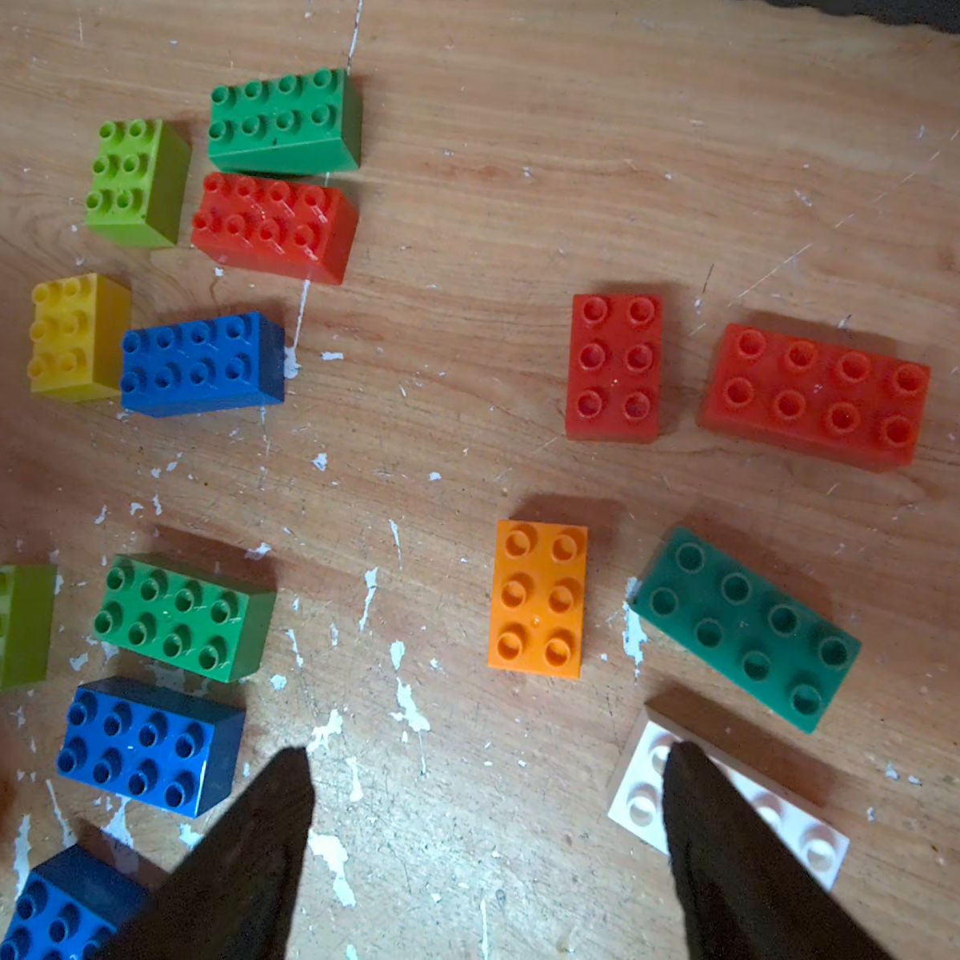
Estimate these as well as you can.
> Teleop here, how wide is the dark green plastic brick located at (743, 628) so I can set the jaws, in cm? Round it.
I'd say 3 cm.
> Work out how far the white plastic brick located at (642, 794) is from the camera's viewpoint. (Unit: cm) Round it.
The camera is 17 cm from the white plastic brick located at (642, 794).
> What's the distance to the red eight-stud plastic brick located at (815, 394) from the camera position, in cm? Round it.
Maybe 18 cm.
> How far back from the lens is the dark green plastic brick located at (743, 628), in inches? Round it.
Looks like 7 in.
